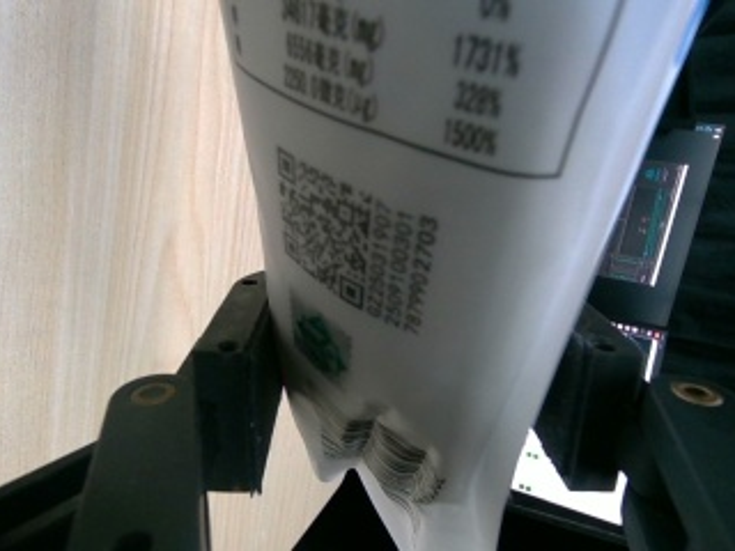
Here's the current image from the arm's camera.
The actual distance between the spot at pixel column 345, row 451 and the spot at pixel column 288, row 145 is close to 5 cm.
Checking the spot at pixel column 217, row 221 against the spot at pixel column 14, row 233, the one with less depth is the spot at pixel column 14, row 233.
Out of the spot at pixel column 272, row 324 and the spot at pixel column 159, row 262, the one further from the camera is the spot at pixel column 159, row 262.
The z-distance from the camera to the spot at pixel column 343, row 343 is 7 cm.
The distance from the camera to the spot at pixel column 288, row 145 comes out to 6 cm.
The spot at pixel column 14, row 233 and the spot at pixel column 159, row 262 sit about 7 cm from each other.
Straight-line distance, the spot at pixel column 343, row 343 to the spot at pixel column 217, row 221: 19 cm.
